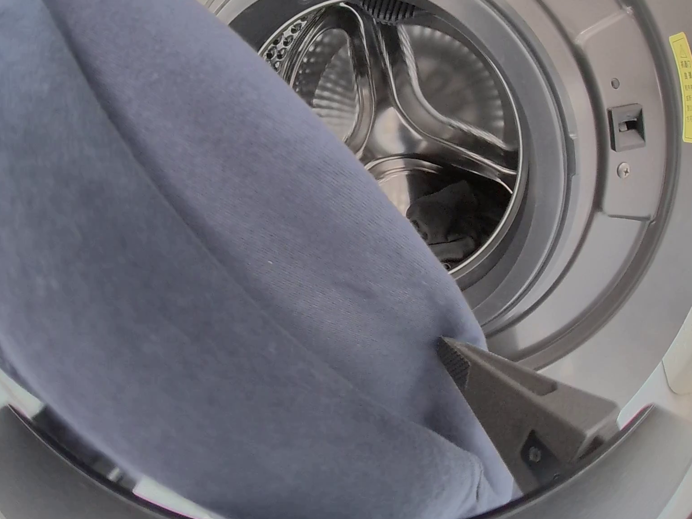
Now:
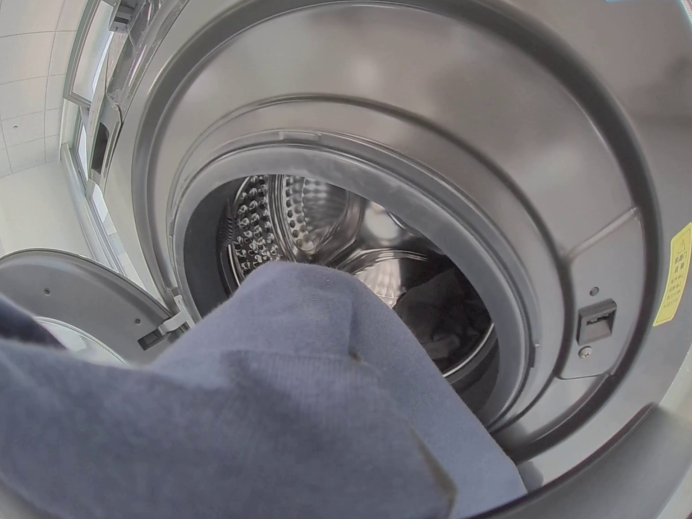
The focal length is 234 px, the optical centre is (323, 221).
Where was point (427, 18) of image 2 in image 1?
out of view
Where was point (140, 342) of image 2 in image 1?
hidden
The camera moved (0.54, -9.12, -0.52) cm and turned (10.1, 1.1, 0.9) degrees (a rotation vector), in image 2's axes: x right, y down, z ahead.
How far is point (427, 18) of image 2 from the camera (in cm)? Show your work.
In image 1: out of view, so can't triangulate
Estimated depth ≈ 6.5 cm
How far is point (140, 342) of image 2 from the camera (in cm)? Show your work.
In image 1: hidden, so can't triangulate
Estimated depth ≈ 21.9 cm
